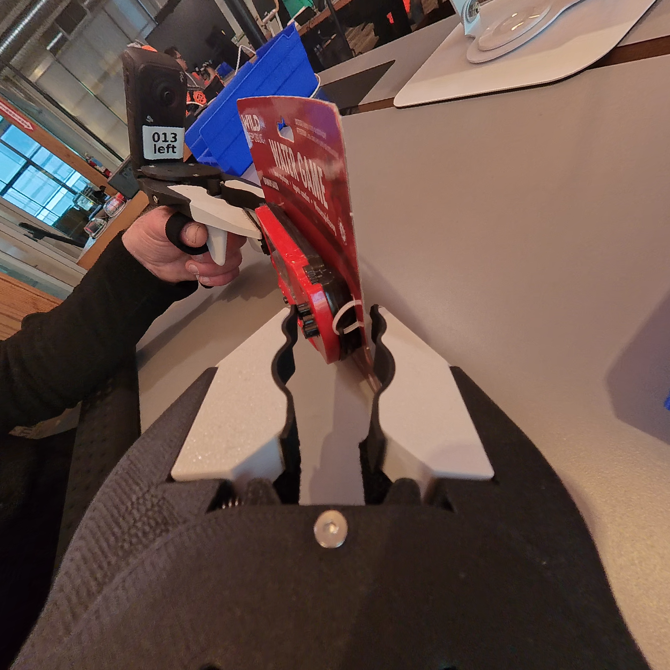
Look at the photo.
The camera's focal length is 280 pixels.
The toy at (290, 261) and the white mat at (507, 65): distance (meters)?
0.305 m.

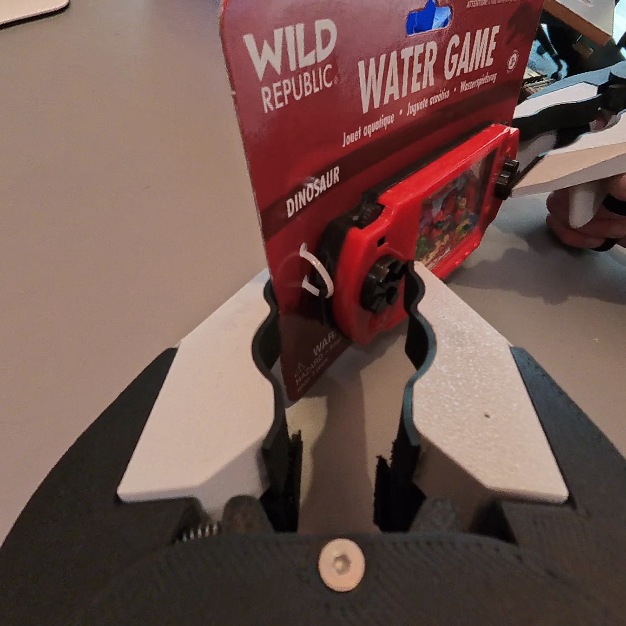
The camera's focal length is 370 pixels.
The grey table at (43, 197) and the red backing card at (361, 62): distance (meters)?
0.171 m.

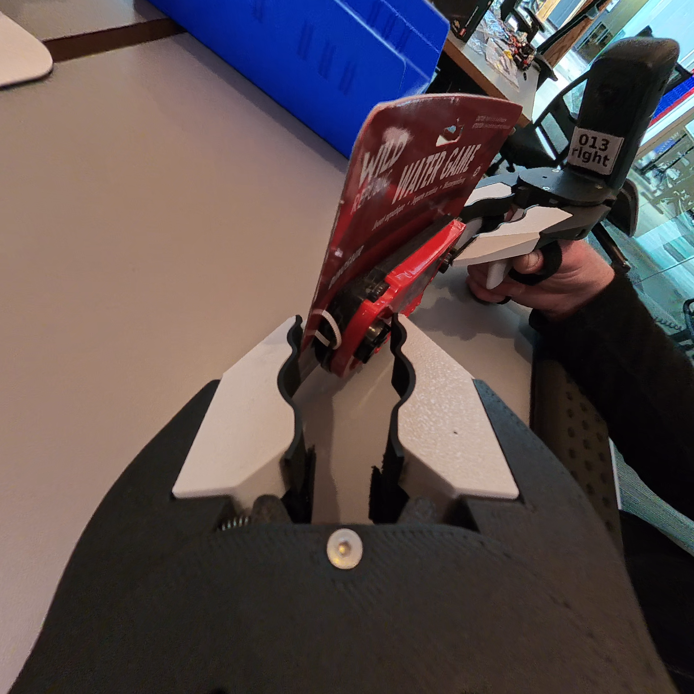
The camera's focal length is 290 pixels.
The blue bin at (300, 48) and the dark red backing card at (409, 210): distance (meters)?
0.258 m.

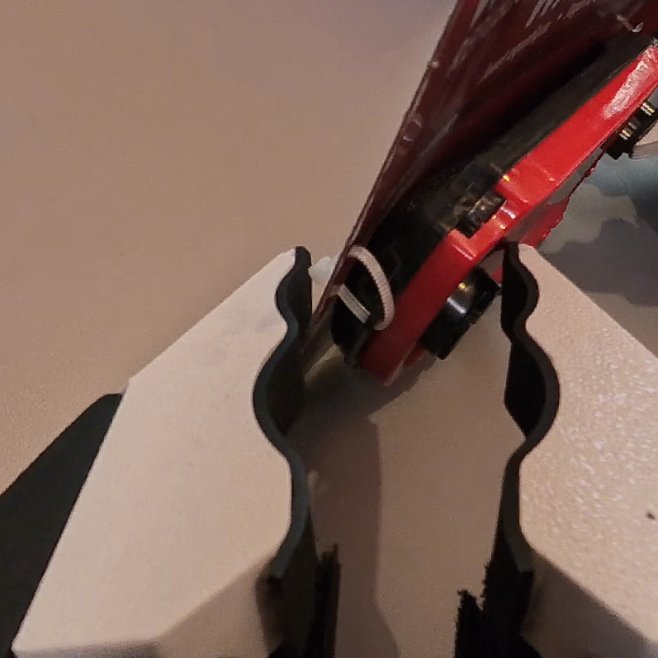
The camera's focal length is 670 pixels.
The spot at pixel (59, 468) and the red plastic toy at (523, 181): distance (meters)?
0.105 m.

